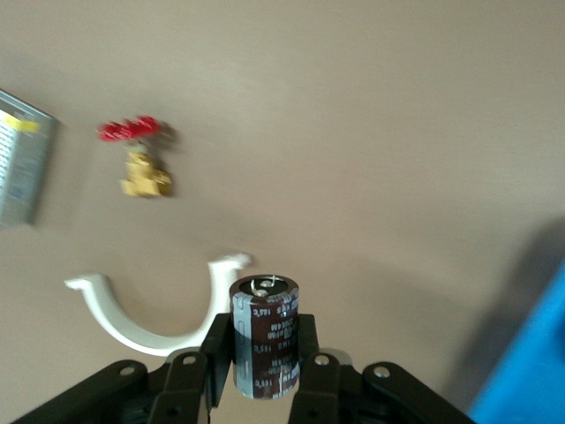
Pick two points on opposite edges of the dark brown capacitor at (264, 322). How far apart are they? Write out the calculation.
Real size ≈ 5.3 cm
Edge pixels: (264, 275), (265, 398)
Apparent size = √((265 − 264)² + (398 − 275)²) = 123 px
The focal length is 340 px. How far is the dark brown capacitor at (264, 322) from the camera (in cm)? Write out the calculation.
Distance = focal length × real size ÷ apparent size = 340 × 5.3 ÷ 123 = 14.7 cm
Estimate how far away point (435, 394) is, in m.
0.099
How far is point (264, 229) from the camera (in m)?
0.324
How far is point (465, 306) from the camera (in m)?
0.295
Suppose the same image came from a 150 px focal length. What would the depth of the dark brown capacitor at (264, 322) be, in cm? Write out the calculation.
Distance = focal length × real size ÷ apparent size = 150 × 5.3 ÷ 123 = 6.5 cm
